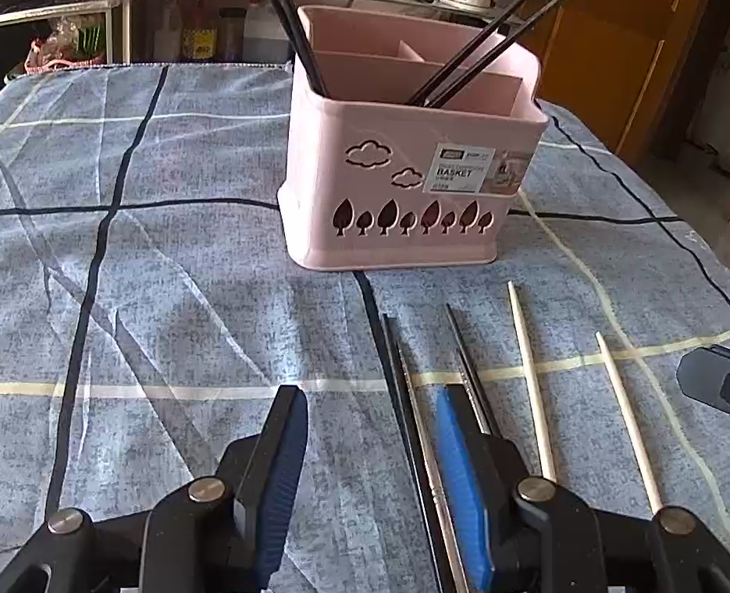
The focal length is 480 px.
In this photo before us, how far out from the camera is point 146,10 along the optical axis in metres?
1.165

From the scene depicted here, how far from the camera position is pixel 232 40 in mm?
1353

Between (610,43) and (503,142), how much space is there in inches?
61.59

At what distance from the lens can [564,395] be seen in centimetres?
25.3

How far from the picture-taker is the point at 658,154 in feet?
9.094

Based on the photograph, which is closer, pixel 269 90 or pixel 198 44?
pixel 269 90

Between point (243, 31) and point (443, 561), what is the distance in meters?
1.561

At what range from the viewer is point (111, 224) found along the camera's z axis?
11.27 inches

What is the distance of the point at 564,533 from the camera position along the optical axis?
2.65 inches

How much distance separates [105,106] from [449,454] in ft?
1.579

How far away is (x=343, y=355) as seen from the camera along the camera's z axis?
0.250 metres

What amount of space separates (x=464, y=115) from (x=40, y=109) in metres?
0.439

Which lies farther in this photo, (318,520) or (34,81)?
(34,81)

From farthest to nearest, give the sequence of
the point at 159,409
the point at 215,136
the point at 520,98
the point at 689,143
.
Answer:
the point at 689,143 > the point at 215,136 > the point at 520,98 > the point at 159,409

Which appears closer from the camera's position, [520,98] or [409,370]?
[409,370]

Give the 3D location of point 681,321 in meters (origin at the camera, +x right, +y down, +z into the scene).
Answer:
(0.247, 0.022, 0.318)

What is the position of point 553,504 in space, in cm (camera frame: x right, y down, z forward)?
(3.3, 3.7, 7.5)

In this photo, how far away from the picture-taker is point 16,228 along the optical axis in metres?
0.266

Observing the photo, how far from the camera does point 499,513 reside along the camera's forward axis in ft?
0.249

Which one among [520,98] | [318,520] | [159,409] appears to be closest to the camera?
[318,520]

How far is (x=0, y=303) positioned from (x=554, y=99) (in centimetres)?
170.5

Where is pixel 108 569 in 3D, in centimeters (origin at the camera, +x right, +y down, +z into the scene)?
(-4.5, 4.8, 6.5)

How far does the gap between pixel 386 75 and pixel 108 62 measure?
111.4cm
